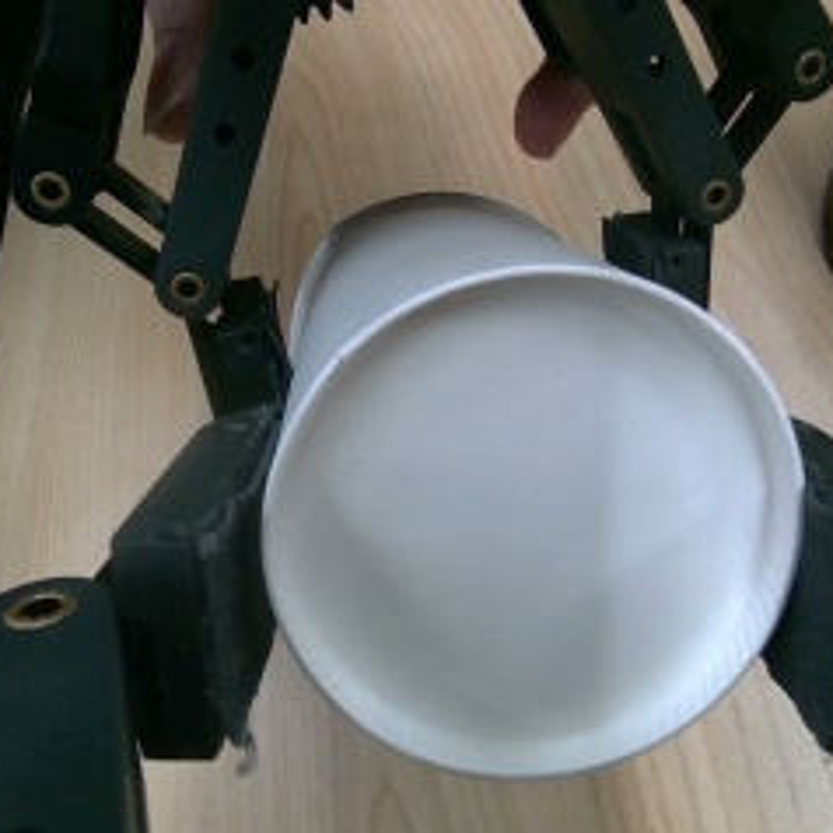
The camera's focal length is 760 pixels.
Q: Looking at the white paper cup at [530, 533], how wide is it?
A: ~5.4 centimetres
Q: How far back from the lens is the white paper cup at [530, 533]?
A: ~7.8 centimetres
